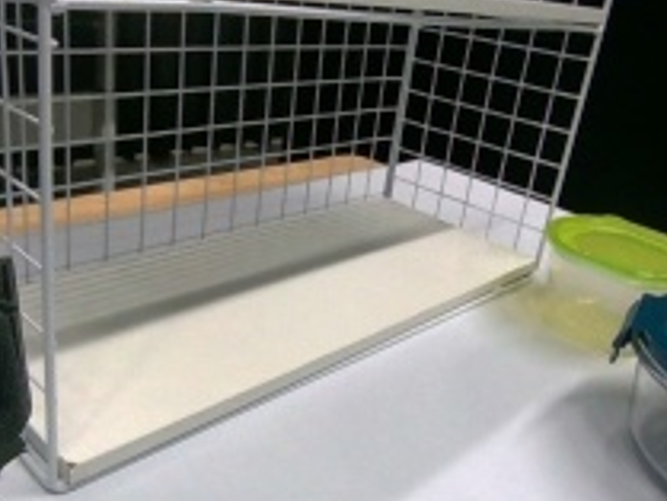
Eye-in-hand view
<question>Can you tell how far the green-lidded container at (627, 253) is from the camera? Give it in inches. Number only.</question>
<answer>17.7</answer>
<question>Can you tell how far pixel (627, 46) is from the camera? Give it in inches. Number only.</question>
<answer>50.7</answer>
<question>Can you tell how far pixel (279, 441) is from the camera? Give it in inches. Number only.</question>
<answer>12.7</answer>
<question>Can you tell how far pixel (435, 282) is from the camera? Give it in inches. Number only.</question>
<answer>18.9</answer>
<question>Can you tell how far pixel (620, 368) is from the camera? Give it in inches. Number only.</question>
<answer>17.2</answer>
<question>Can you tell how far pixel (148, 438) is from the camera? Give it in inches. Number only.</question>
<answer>11.7</answer>
